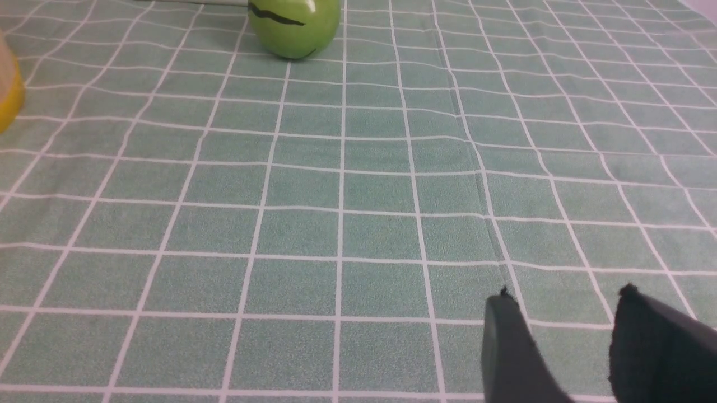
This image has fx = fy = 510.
Prompt: Could you estimate how far point <137, 96> is from the camera (inches)?
Response: 15.1 inches

Prompt: Could you estimate how far point <3, 376> is from the camera (inches)?
Response: 8.6 inches

Prompt: Could you estimate how far point <154, 329> is from the camera (inches)?
Response: 9.5 inches

Prompt: Could you estimate how far point <508, 137> is from the camera (inches)?
Response: 15.0 inches

Prompt: Could you estimate how far point <243, 82> is from the camera (inches)?
Response: 16.2 inches

Prompt: Could you estimate how far point <406, 172> is from the camera (inches)?
Response: 13.5 inches

Prompt: Checking: how far is point <648, 362> from my camera right now (inches)?
Response: 3.7 inches

